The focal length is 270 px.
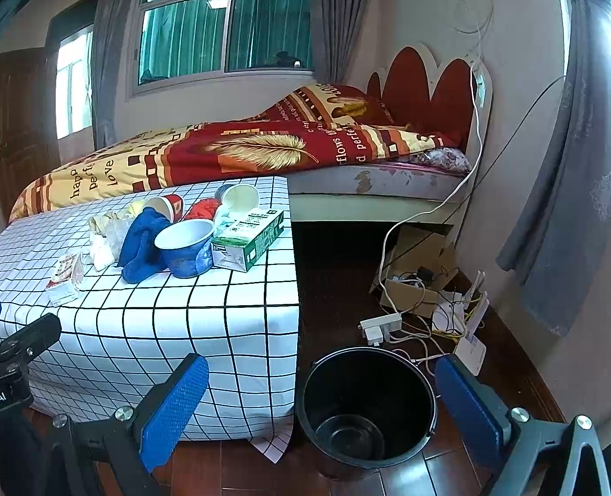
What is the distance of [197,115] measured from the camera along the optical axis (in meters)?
1.898

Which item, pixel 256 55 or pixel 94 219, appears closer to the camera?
pixel 94 219

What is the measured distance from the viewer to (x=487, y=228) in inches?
33.26

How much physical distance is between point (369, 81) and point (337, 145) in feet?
5.019

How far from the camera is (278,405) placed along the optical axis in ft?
1.184

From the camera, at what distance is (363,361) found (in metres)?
0.482

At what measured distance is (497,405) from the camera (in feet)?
0.199

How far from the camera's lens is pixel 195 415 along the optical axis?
1.195ft

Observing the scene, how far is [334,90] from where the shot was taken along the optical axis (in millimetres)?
1520

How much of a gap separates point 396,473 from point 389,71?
2019mm

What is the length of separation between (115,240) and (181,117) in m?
2.009

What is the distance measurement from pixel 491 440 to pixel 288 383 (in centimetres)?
33.0

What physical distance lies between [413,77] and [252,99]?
1.267 m

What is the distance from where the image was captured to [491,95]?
704 mm

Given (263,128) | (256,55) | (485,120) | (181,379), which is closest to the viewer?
(181,379)

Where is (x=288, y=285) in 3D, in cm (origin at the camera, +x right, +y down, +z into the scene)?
(-2.0, 4.4, 31.5)

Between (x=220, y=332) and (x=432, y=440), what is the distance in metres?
0.592

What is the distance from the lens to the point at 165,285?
315 mm

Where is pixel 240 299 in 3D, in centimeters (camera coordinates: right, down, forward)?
(-7.4, 5.7, 29.3)

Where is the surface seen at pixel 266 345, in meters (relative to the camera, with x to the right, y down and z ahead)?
(-0.048, 0.116, 0.306)

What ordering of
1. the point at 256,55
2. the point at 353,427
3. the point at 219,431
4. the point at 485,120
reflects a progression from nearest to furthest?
the point at 219,431 < the point at 353,427 < the point at 485,120 < the point at 256,55

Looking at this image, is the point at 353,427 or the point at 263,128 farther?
the point at 263,128

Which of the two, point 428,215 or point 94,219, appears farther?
point 428,215
